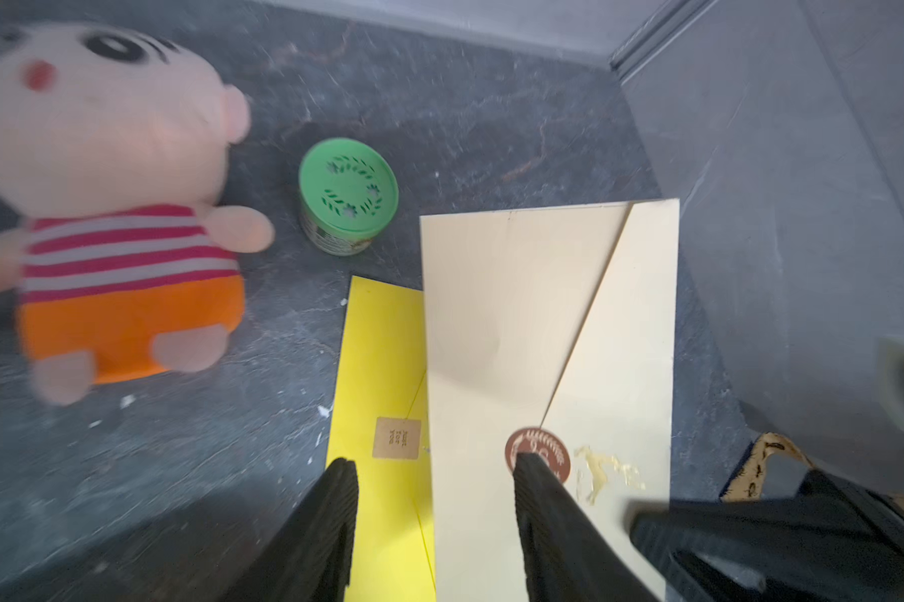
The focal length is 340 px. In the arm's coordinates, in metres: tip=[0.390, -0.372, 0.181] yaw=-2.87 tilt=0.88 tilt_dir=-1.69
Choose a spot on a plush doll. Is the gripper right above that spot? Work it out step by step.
Plush doll: at (111, 209)
Going straight down, the gripper lands at: (336, 437)
Gap right in the image: about -0.127 m
Gap up in the image: about 0.104 m
Image right, in the arm's axes = (cos(yaw), sin(yaw)) = (cos(-2.87), sin(-2.87)) = (-0.963, -0.268)
Image up, in the arm's axes = (-sin(yaw), cos(yaw)) = (0.268, -0.963)
Move = gap right * image right + gap up * image up = -0.127 * (-0.963, -0.268) + 0.104 * (0.268, -0.963) = (0.150, -0.066) m
Goal = tip + move = (0.390, -0.372) + (0.150, -0.066) = (0.540, -0.438) m
Length of the move = sqrt(0.150^2 + (-0.066)^2) = 0.164 m
Lined up (within 0.02 m)? 0.164 >= 0.02, so no
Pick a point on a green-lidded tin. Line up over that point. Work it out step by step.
Green-lidded tin: at (349, 192)
Going straight down, the gripper lands at: (336, 437)
Gap right in the image: about -0.013 m, ignoring height (the point only appears right of the landing spot because of the viewpoint)
Gap up in the image: about 0.153 m
Image right, in the arm's axes = (cos(yaw), sin(yaw)) = (cos(-2.87), sin(-2.87)) = (-0.963, -0.268)
Image up, in the arm's axes = (-sin(yaw), cos(yaw)) = (0.268, -0.963)
Move = gap right * image right + gap up * image up = -0.013 * (-0.963, -0.268) + 0.153 * (0.268, -0.963) = (0.054, -0.144) m
Goal = tip + move = (0.390, -0.372) + (0.054, -0.144) = (0.444, -0.516) m
Length of the move = sqrt(0.054^2 + (-0.144)^2) = 0.154 m
Lined up before the move (within 0.02 m)? 0.154 >= 0.02, so no
